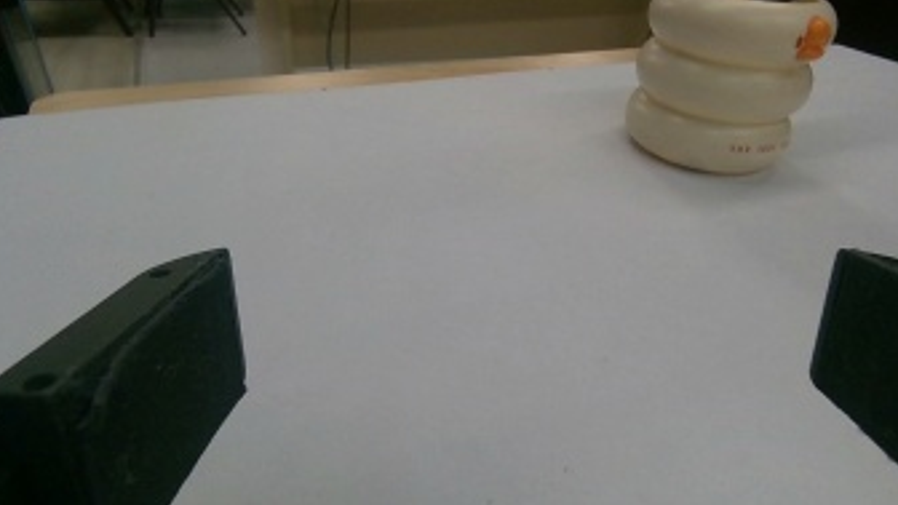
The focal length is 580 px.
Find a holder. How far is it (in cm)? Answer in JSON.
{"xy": [725, 73], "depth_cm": 32.0}
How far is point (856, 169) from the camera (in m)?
0.380
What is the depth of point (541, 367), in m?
0.212
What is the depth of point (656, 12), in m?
0.339
